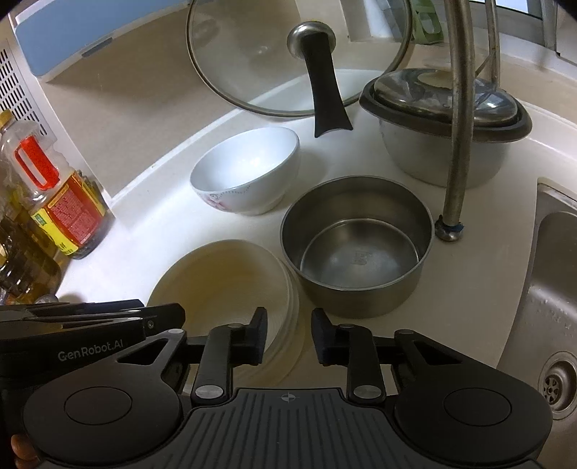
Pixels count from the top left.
does the camera sit more than 16in from point (317, 362)
=> nope
Which lies at a shorter distance from the camera: point (294, 167) or point (146, 200)?
=> point (294, 167)
Along the viewing direction, how far away is point (212, 359)?
=> 2.9in
which one closer to camera, point (228, 31) or point (408, 204)?
=> point (408, 204)
Point (384, 174) — depth?
=> 11.3in
how far is point (317, 362) from point (146, 200) in real life
=> 12.8in
